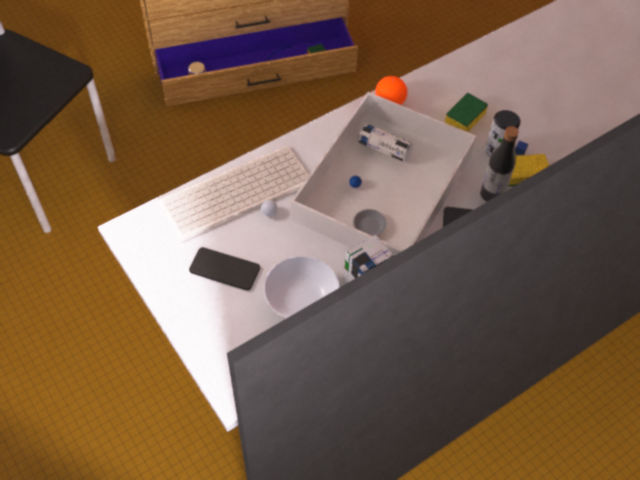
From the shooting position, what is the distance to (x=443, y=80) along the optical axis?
2.270m

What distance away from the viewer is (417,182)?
6.787 ft

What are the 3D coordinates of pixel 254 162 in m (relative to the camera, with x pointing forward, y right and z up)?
(2.075, -0.163, 0.193)

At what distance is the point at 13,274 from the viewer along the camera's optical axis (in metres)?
2.901

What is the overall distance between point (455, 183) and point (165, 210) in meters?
0.713

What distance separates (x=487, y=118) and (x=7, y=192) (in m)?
1.842

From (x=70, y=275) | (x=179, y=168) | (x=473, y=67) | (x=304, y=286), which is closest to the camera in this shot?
(x=304, y=286)

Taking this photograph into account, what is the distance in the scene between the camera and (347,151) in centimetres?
212.0

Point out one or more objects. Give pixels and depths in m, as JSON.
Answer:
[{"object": "bowl", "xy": [369, 222], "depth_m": 1.993}, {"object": "sponge", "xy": [466, 112], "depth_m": 2.155}]

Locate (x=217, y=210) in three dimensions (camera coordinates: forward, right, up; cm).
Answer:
(199.1, -24.4, 7.0)

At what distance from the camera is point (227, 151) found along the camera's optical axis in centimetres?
323.0

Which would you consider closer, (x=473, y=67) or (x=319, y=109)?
(x=473, y=67)

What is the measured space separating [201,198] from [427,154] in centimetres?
58.1

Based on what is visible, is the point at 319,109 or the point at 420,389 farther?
the point at 319,109

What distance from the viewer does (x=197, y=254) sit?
1.931m

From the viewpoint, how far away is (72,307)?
9.297 ft

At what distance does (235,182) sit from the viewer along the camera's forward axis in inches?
80.38

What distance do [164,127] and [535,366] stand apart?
1.695m
